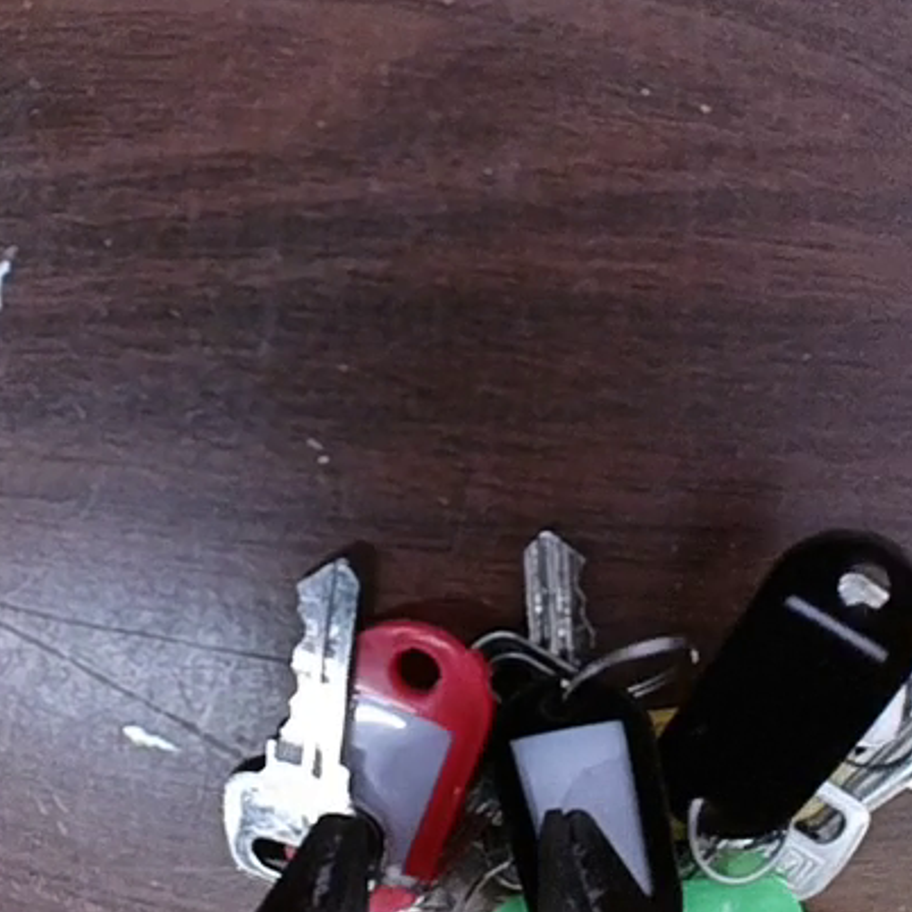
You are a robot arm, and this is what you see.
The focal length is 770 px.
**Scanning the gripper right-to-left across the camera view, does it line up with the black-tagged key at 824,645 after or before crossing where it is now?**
Before.

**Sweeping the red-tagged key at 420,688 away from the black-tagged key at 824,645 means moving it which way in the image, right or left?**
Left.

